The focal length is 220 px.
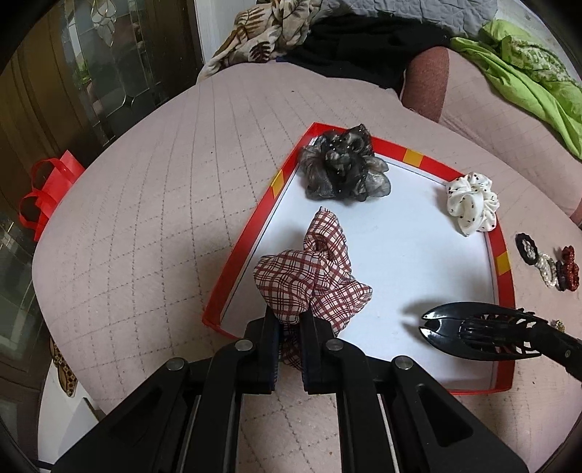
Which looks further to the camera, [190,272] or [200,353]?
[190,272]

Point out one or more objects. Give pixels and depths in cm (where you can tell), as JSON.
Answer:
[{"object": "bright green crumpled cloth", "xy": [527, 80]}, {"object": "shiny red ribbon-handled bag", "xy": [47, 193]}, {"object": "white floor", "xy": [400, 237], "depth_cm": 19.7}, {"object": "red-and-white plaid fabric scrunchie", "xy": [313, 277], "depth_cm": 11.2}, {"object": "sheer grey-and-black ruffled scrunchie", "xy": [344, 166], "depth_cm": 18.5}]

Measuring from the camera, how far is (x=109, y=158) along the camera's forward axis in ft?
1.000

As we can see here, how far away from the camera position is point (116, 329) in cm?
14.7

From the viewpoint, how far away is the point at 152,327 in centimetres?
15.1

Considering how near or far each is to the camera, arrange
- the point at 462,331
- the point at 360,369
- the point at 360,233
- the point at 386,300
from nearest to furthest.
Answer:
1. the point at 360,369
2. the point at 462,331
3. the point at 386,300
4. the point at 360,233

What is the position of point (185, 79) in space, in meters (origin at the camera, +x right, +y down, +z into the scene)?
(-0.463, -0.728, 0.715)

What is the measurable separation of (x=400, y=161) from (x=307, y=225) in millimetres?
169

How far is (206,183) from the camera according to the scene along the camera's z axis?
241 mm

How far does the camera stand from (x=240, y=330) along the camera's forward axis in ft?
0.498

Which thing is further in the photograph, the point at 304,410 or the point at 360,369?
the point at 304,410

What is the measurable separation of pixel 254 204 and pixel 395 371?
0.195 metres

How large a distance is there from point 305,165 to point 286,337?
0.168 m

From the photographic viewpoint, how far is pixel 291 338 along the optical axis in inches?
4.20

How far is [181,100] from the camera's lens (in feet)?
1.351

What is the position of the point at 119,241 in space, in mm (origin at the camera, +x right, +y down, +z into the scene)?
(-191, -2, 198)

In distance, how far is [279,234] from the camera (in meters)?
0.197

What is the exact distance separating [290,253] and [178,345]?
117mm
